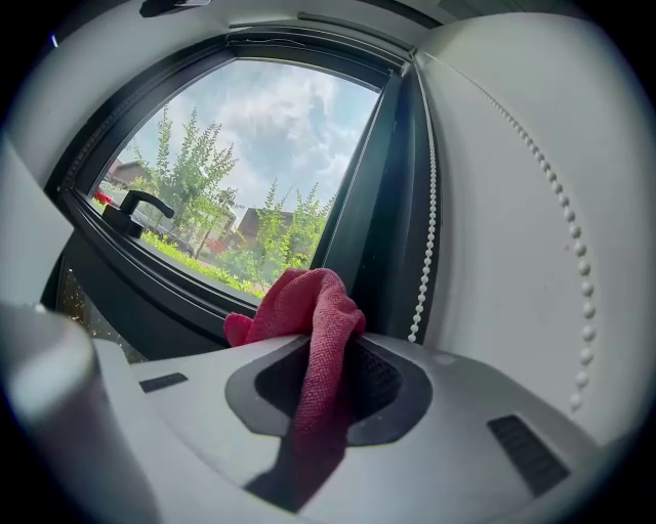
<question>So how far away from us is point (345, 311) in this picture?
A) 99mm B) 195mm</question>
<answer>A)</answer>
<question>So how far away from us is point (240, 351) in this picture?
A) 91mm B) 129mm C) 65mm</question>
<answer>C)</answer>
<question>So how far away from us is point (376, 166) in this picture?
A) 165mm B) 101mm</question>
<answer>A)</answer>
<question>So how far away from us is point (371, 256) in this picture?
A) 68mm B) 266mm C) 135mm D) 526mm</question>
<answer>C)</answer>
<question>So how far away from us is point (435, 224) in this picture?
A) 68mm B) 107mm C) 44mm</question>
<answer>B)</answer>
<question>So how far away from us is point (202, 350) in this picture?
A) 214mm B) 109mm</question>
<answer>B)</answer>
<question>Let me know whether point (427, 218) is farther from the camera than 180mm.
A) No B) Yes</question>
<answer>A)</answer>
